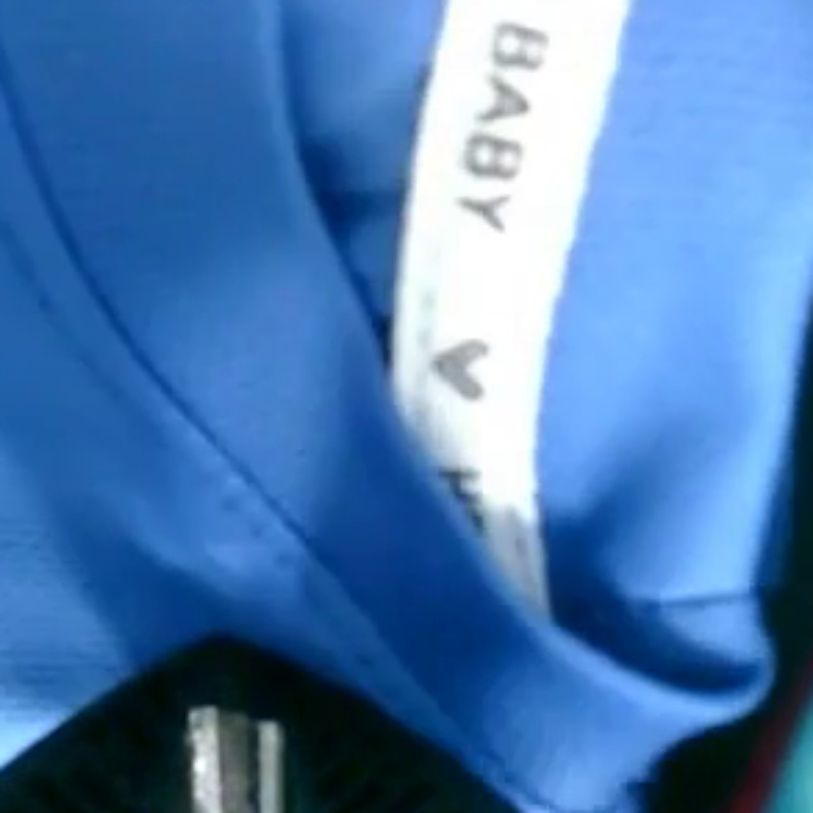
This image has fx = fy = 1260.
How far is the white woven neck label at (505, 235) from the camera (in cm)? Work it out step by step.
Actual size ≈ 1.5 cm
Edges: (402, 221), (570, 245)
Size in the image = √((570 - 402)² + (245 - 221)²) = 170 px
Depth = focal length · actual size / size in the image = 1260 · 1.5 / 170 = 11.1 cm
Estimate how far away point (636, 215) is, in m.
0.109
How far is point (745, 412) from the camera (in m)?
0.112
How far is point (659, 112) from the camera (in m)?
0.107
